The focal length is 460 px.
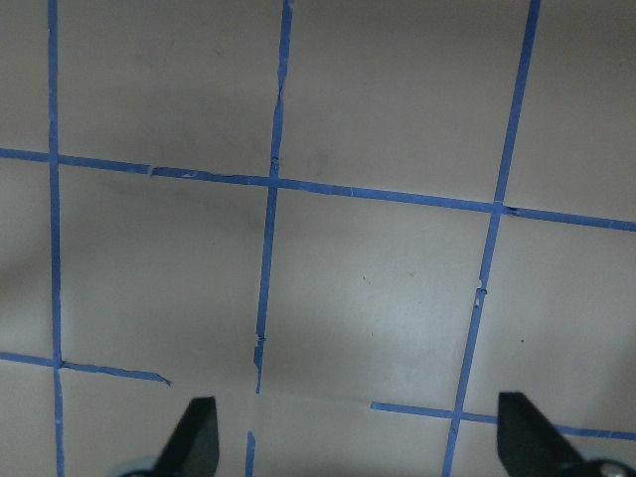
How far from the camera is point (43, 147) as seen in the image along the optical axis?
19.43 inches

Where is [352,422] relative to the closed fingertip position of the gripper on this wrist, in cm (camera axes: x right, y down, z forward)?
(2.4, 16.3, 38.8)

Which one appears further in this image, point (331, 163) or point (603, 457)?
point (603, 457)

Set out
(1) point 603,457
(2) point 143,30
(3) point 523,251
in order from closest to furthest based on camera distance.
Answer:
(2) point 143,30
(3) point 523,251
(1) point 603,457

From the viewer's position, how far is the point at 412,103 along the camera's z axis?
472 millimetres

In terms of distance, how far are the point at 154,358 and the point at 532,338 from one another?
0.44 m

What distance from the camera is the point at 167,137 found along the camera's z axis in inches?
19.18

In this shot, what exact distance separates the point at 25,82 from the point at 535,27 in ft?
1.73

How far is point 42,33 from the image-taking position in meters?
0.47

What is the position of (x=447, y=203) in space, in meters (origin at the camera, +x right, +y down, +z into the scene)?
(0.133, -0.035, 0.491)

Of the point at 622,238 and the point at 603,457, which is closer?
the point at 622,238

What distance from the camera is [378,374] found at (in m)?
0.53

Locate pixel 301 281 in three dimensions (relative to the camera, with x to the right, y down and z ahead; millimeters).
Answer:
(-24, 52, 514)

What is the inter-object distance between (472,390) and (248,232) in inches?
12.45

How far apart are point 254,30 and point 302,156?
0.13 metres

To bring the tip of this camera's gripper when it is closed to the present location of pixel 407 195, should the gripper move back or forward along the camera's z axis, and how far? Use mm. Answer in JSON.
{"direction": "forward", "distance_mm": 330}

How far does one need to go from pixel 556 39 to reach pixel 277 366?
1.498 feet

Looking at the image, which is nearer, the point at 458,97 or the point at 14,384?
the point at 458,97

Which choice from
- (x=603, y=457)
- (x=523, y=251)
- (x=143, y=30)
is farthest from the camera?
(x=603, y=457)

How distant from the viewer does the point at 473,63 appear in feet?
1.52

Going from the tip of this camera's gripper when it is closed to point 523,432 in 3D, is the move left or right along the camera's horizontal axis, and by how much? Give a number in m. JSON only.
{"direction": "right", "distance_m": 0.044}

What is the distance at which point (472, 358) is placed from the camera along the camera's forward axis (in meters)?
0.53

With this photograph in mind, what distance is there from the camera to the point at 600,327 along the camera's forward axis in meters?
0.51

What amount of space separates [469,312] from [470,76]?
254 millimetres

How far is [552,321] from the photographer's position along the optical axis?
51.4 centimetres

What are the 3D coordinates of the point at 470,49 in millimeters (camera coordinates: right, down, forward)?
(147, -187, 459)

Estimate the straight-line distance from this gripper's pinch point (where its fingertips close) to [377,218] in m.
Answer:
0.35
